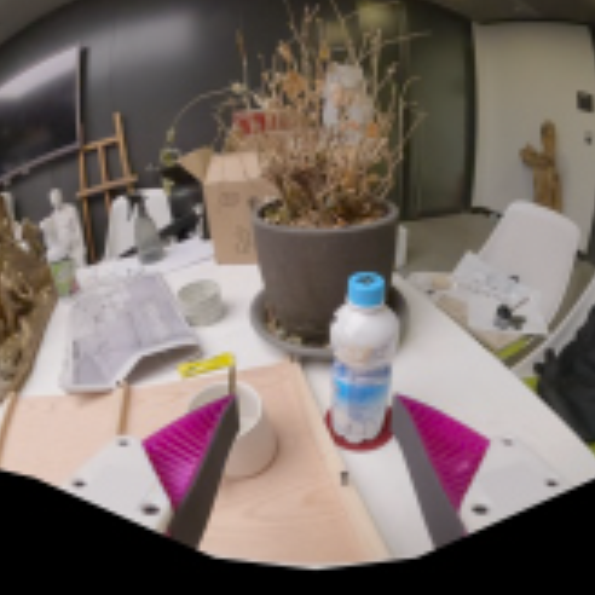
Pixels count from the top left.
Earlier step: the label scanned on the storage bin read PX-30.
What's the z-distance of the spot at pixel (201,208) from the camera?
1745 mm

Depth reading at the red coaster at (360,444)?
344 mm

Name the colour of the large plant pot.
The large plant pot is dark grey.

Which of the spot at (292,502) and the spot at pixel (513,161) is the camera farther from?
the spot at pixel (513,161)

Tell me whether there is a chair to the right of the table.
Yes, there is.

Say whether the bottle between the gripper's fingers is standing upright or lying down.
The bottle is standing upright.

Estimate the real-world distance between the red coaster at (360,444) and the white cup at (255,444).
129 mm

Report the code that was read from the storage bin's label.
PX-30

